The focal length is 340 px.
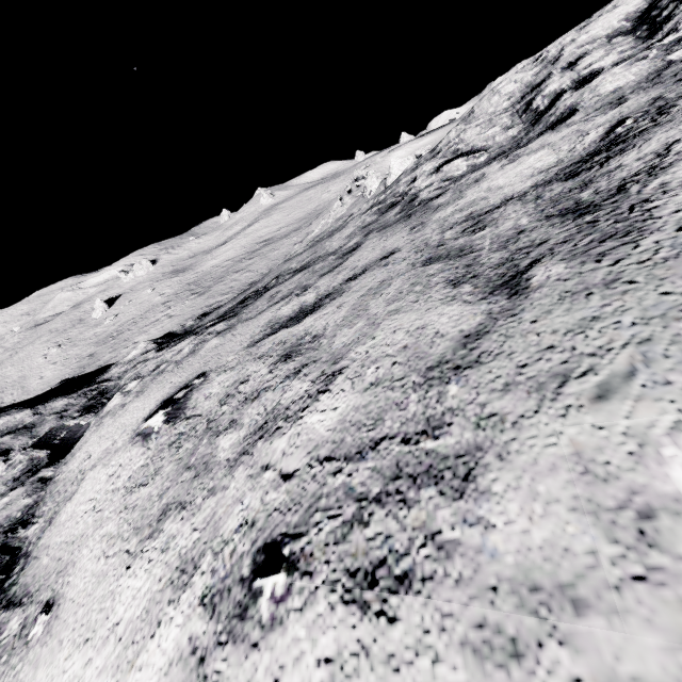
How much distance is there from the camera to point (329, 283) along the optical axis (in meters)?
4.11

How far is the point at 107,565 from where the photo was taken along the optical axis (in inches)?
86.7

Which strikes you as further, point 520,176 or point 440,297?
point 520,176

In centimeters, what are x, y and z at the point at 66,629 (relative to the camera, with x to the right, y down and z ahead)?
(-164, 173, 204)

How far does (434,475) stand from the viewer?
132 centimetres

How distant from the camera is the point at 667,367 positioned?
110cm

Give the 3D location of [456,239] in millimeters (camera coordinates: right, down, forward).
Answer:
(1026, -903, 3025)

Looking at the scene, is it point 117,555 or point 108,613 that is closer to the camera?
point 108,613

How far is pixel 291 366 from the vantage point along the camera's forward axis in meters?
2.71

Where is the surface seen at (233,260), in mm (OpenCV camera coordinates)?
(-15271, -11472, 48625)

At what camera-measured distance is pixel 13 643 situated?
2.26m

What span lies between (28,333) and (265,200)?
59.8 m

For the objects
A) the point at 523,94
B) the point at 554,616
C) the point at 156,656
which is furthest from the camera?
the point at 523,94

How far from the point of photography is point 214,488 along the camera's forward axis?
6.93ft

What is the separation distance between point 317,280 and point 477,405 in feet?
11.6

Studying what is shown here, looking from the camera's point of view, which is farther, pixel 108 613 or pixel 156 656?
pixel 108 613

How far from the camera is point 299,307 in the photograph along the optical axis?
161 inches

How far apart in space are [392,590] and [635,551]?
69 centimetres

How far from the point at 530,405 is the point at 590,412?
19cm

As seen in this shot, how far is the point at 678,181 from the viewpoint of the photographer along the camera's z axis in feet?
6.14

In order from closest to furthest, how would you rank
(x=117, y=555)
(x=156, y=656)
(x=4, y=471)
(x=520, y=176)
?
(x=156, y=656)
(x=117, y=555)
(x=520, y=176)
(x=4, y=471)

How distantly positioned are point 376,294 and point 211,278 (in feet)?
154

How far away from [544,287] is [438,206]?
296 cm
